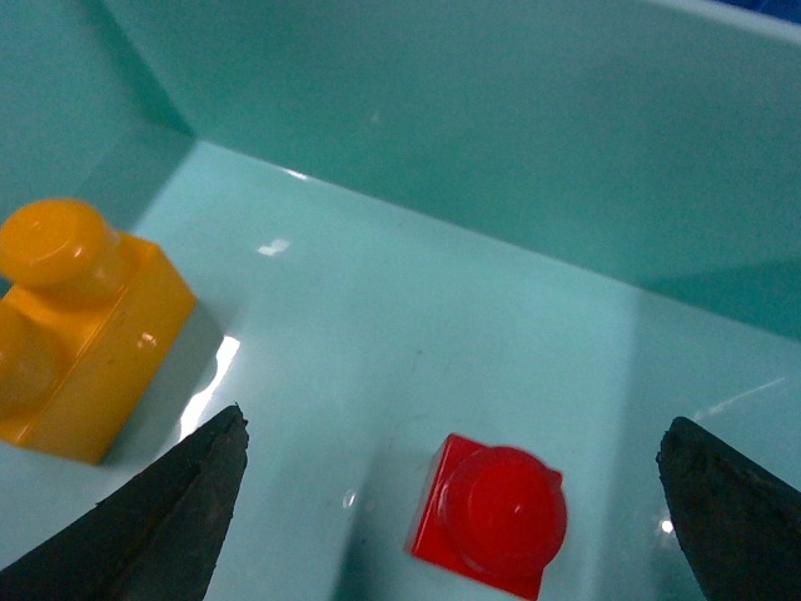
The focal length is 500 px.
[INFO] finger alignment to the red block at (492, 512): right: 0.9 cm, then down: 1.8 cm
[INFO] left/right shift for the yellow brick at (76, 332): left: 9.6 cm
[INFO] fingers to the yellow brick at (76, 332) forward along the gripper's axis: 3.4 cm
